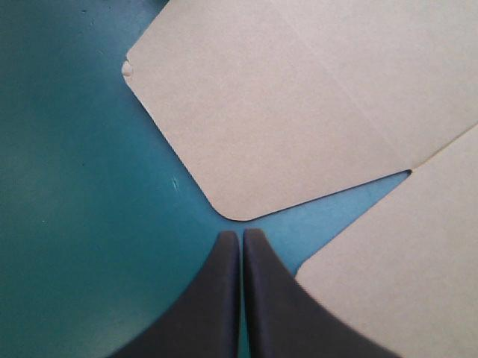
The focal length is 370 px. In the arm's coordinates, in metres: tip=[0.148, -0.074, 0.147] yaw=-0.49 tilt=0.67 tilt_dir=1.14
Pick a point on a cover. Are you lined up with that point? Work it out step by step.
Cover: at (250, 127)
Where the gripper would land, going straight down: (247, 264)
Offset right in the picture ≈ 0.005 m
Offset up in the picture ≈ 0.076 m
Picture right, in the arm's axes = (cos(yaw), sin(yaw)) = (cos(-0.49), sin(-0.49)) = (0.882, -0.471)
Picture up, in the arm's axes = (-sin(yaw), cos(yaw)) = (0.471, 0.882)
Move = offset right × picture right + offset up × picture up = 0.005 × (0.882, -0.471) + 0.076 × (0.471, 0.882) = (0.040, 0.065) m
Goal = tip + move = (0.148, -0.074) + (0.040, 0.065) = (0.188, -0.009) m
Distance to move = √(0.040² + 0.065²) = 0.076 m
Lined up (within 0.02 m)? 0.076 ≥ 0.02, so no
